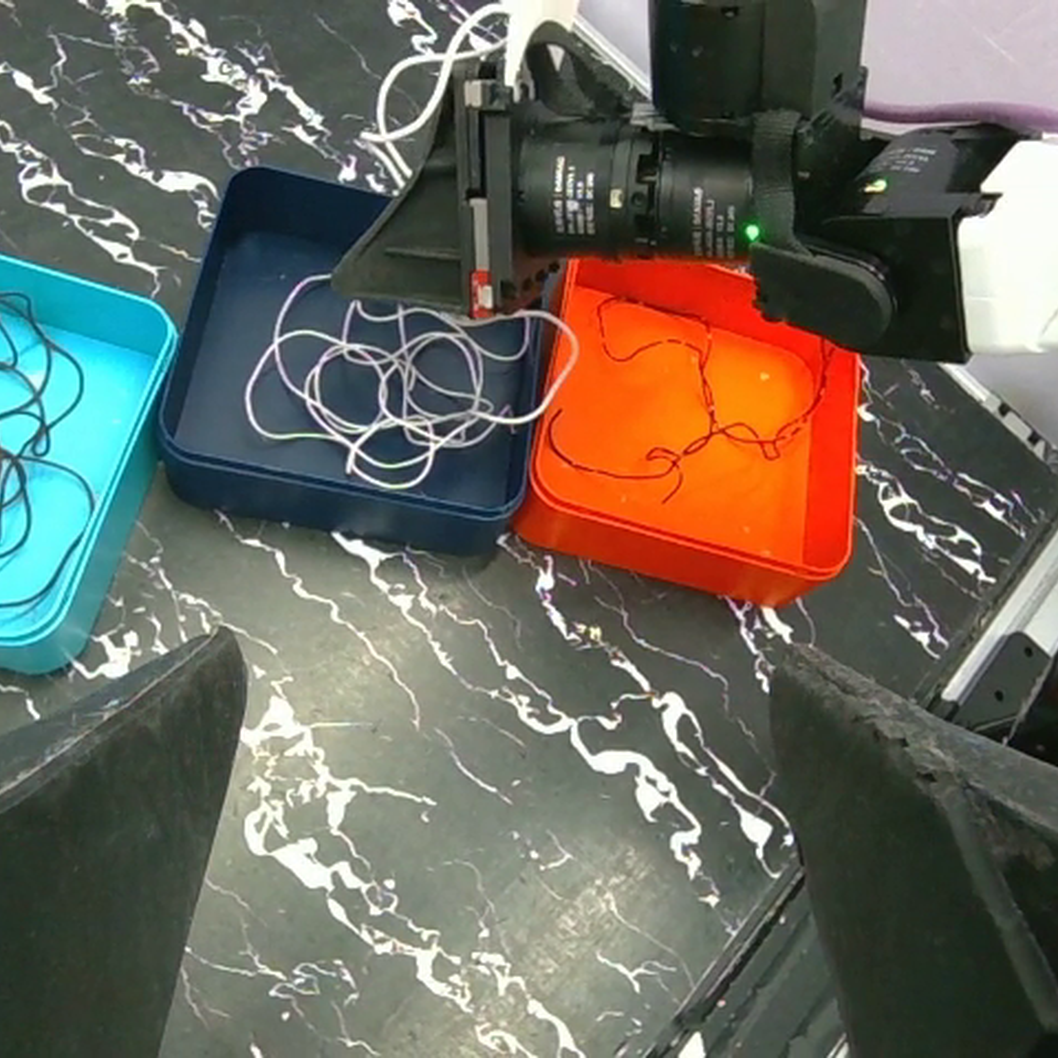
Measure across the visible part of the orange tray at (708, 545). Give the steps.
Real size ~ 17.8 cm
Edges: (555, 399), (853, 459)
Apparent size = sqrt((853 - 555)**2 + (459 - 399)**2) = 304 px
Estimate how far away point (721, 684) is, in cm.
53.7
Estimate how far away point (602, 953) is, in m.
0.469
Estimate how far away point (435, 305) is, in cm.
43.0
